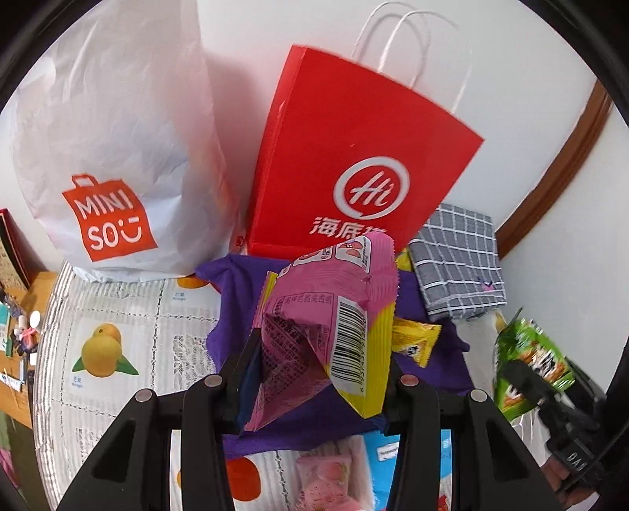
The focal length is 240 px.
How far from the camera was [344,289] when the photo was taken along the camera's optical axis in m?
0.099

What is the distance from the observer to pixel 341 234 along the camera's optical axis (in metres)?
0.296

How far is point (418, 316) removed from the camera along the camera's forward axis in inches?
13.89

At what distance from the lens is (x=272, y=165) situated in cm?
20.3

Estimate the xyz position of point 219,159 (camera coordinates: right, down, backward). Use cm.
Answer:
(-9.7, -12.2, -22.6)

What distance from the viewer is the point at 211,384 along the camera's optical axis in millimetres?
73

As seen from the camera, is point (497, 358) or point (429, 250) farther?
point (429, 250)

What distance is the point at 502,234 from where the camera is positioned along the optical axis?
1.786 ft

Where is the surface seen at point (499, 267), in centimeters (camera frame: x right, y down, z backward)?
(48.7, -1.3, -48.4)

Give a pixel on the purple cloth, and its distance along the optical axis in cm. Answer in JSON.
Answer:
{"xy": [232, 299], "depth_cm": 25.3}

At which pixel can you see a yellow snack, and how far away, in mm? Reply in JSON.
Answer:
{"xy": [415, 338], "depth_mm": 278}

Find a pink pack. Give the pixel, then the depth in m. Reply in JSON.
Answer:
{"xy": [334, 322], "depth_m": 0.087}

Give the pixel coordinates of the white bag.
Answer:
(110, 149)

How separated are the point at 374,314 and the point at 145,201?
193mm

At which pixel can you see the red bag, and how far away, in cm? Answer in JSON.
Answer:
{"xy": [354, 173], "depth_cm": 22.2}

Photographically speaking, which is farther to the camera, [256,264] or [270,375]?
[256,264]

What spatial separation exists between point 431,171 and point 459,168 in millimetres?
44

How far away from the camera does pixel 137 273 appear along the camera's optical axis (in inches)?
9.59

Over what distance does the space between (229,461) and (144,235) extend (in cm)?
23.1

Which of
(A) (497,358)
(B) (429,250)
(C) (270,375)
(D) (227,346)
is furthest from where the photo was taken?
(B) (429,250)

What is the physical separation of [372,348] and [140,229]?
0.214m

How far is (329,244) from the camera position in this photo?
1.011ft
